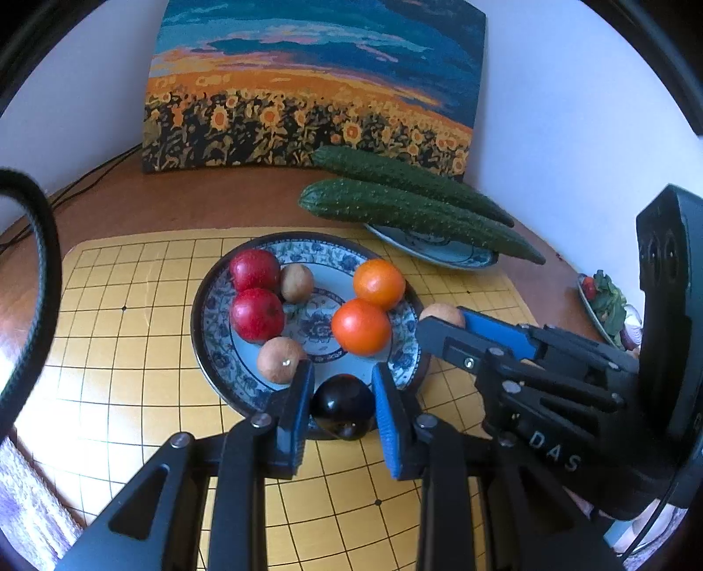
the spot at (377, 503) further than 6 centimeters from cam
yes
the spot at (211, 141) further than 60 centimeters from cam
no
the spot at (510, 137) further than 70 centimeters from cam
no
the spot at (318, 503) further than 20 centimeters from cam
no
the spot at (263, 283) further than 20 centimeters from cam
no
the spot at (358, 348) further than 6.7 centimeters from cam
yes
What depth does the camera see the spot at (152, 276) at?
approx. 16.1 centimeters
What's the straight distance from the spot at (510, 137) over to the spot at (318, 503)?
approx. 58.0 centimeters
